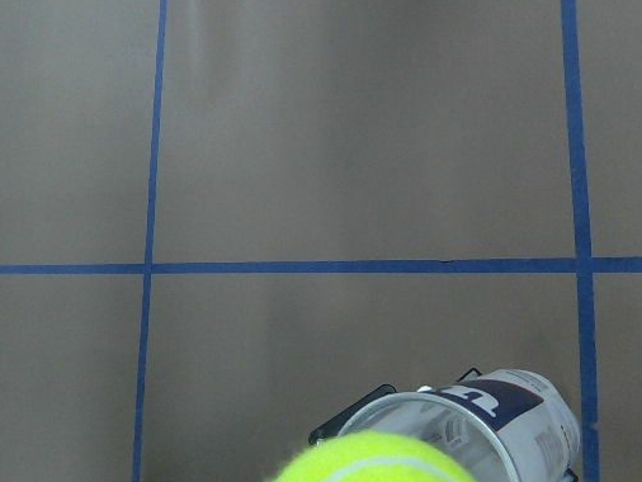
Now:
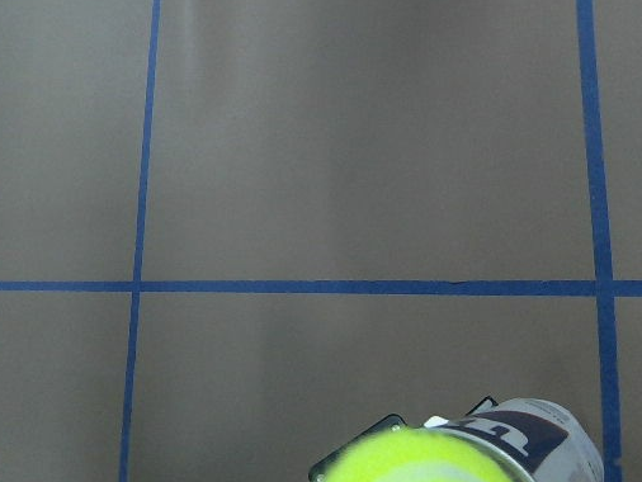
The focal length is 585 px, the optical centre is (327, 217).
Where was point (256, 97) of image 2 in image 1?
[259, 87]
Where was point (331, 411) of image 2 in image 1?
[331, 383]
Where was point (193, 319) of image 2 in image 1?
[201, 298]
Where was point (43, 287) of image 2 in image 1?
[60, 270]
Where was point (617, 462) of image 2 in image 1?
[594, 426]
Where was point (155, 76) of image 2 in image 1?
[163, 68]
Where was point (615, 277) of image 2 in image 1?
[594, 254]
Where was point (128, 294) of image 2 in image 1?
[140, 276]
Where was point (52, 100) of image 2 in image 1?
[65, 92]
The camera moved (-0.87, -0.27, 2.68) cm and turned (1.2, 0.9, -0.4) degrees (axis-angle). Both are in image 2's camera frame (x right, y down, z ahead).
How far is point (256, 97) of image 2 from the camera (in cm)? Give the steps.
Match in image 1: (259, 87)
Lens distortion: small
Without the rotation = (259, 87) rotated by (-1.2, -0.9, 0.4) degrees = (251, 99)
Disparity in x = 251 − 256 = -5 px, too small to triangulate
Estimated depth ≈ 51.8 cm
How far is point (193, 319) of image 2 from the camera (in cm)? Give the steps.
Match in image 1: (201, 298)
Lens distortion: small
Without the rotation = (201, 298) rotated by (-1.2, -0.9, 0.4) degrees = (190, 310)
Disparity in y = 310 − 319 = -9 px, too small to triangulate
Estimated depth ≈ 51.6 cm
